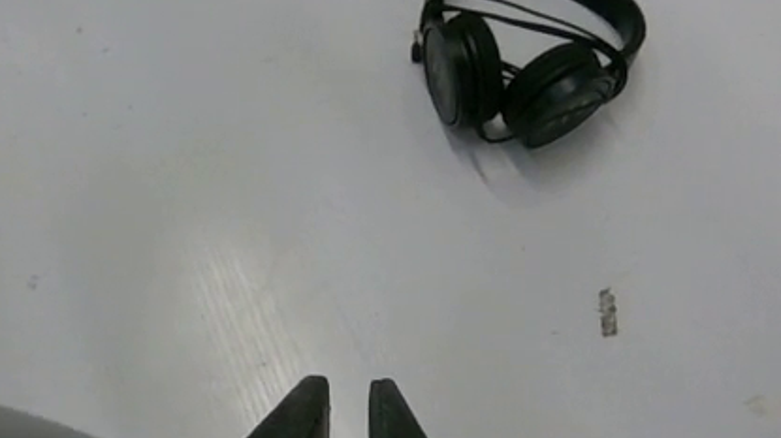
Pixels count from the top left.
For the headphones at column 550, row 96, what's the left/right correction for the gripper (inches)? Just the number. Count right as positive. -> +4.2
Forward gap along the gripper's pointing direction between gripper tips and the headphones at column 550, row 96 (inches)? Just the number. -> 11.4
